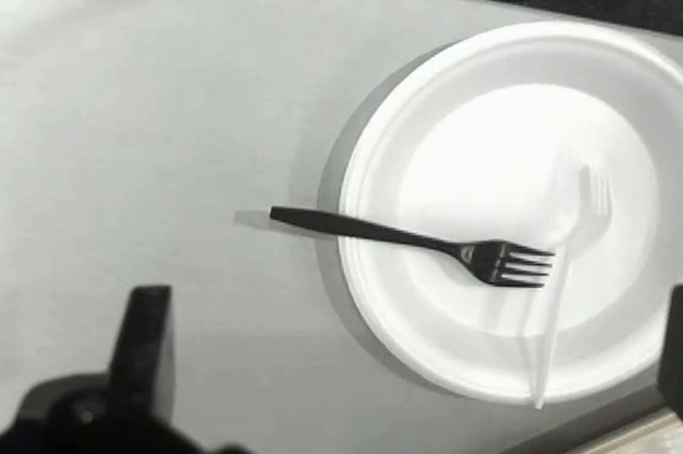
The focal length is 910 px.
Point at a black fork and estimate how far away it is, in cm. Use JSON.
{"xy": [412, 240], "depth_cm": 52.5}
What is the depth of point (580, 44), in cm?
50.4
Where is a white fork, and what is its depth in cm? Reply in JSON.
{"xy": [554, 321], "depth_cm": 55.2}
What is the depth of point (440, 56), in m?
0.497
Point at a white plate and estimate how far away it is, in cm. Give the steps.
Position in the image: (494, 137)
Edges: (391, 352), (679, 65)
Size in the image = √((679 - 391)² + (352 - 65)²) = 407 px
Actual size ≈ 22.8 cm
Depth = focal length × actual size / size in the image = 910 × 22.8 / 407 = 51.0 cm
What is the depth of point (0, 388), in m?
0.562
